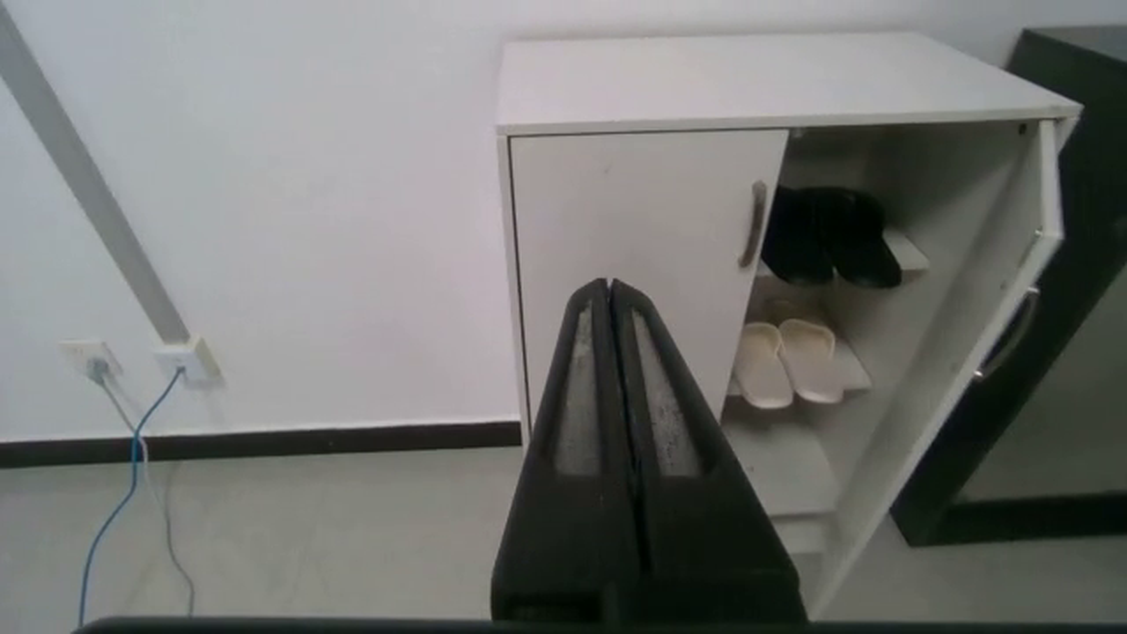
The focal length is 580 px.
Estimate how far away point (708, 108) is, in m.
0.478
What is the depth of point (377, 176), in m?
0.777
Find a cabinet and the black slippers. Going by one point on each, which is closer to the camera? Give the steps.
Cabinet: pixel (758, 80), depth ≈ 53.4 cm
Black slippers: pixel (828, 233), depth ≈ 70.3 cm
Compare the depths: 53.4 < 70.3
Answer: cabinet
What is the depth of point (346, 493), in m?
1.074
